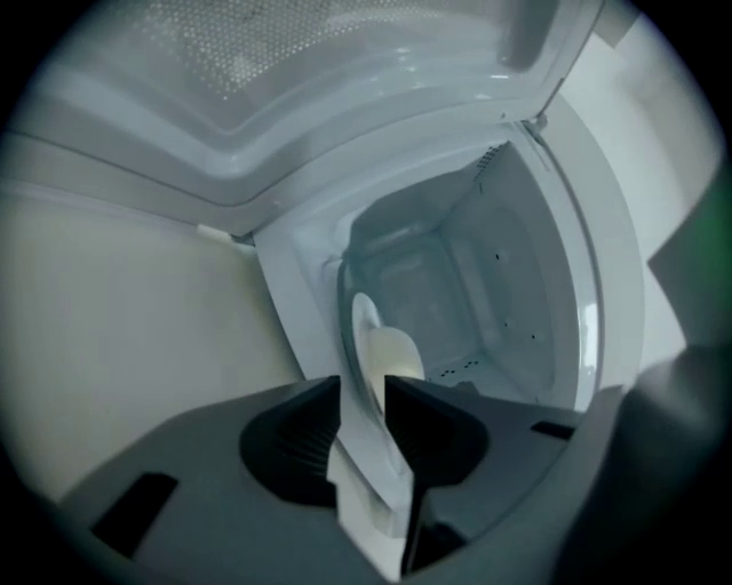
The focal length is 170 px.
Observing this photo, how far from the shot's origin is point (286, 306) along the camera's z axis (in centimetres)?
11.5

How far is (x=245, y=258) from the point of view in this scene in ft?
0.390

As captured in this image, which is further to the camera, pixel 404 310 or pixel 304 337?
pixel 404 310

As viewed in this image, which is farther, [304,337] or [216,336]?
[304,337]

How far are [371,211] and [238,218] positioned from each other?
133 mm

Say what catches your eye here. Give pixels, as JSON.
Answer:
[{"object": "plate", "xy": [359, 325]}]

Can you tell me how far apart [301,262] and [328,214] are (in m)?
0.039

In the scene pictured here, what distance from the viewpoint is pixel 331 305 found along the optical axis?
136 mm

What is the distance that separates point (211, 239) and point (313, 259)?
7.7 cm

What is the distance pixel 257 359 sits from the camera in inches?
3.97

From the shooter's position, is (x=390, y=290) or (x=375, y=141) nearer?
(x=375, y=141)

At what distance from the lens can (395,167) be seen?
91 mm

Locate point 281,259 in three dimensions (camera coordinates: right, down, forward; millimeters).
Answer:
(-58, -22, 112)

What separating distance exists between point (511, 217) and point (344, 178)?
0.496 feet

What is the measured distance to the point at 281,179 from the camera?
77 mm

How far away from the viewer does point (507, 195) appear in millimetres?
113

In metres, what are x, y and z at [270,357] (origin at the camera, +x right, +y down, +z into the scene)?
(-0.069, 0.048, 0.112)

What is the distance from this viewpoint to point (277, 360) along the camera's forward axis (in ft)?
0.386
